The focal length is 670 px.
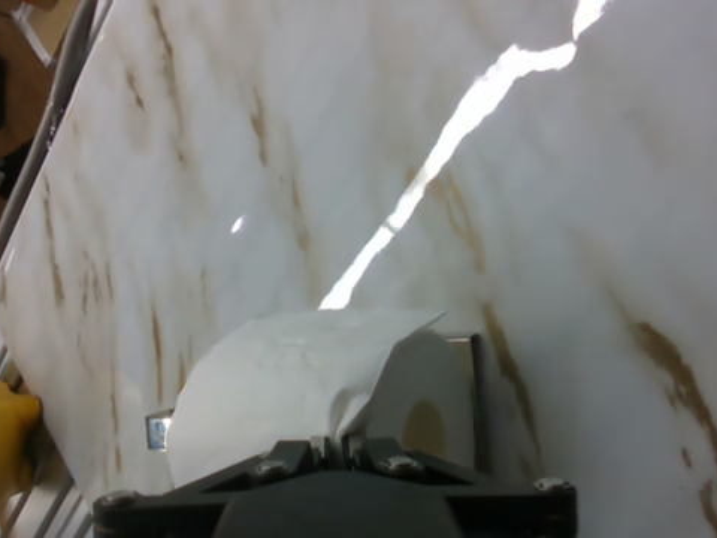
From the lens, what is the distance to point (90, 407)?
537 mm

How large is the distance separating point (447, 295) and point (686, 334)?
114mm

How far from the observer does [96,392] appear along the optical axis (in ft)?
1.75

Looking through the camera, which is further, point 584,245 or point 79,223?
point 79,223

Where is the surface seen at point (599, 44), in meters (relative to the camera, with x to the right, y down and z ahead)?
(0.111, -0.104, 0.314)

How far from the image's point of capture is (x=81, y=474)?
21.19 inches

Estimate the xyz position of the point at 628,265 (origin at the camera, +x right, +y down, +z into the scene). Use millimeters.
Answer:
(118, -2, 300)

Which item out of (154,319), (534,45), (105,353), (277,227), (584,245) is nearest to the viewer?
(584,245)

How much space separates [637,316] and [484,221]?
86 millimetres

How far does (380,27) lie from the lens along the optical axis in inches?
15.42

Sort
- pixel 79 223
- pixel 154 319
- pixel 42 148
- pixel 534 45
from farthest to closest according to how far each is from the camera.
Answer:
pixel 42 148, pixel 79 223, pixel 154 319, pixel 534 45

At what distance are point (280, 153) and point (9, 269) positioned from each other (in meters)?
0.35

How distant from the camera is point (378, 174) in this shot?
1.263ft

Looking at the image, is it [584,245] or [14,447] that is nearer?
[584,245]

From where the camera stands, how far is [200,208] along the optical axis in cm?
47.5

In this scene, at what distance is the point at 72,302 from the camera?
56.4 centimetres

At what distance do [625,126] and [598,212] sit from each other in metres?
0.04

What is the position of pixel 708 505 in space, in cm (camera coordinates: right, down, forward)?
(14.0, 9.5, 27.5)

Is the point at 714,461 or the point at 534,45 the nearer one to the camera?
the point at 714,461

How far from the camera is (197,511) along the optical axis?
0.11 metres

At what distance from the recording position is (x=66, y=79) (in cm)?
59.5

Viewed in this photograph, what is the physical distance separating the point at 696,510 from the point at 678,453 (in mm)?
23

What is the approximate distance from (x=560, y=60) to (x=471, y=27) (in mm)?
56
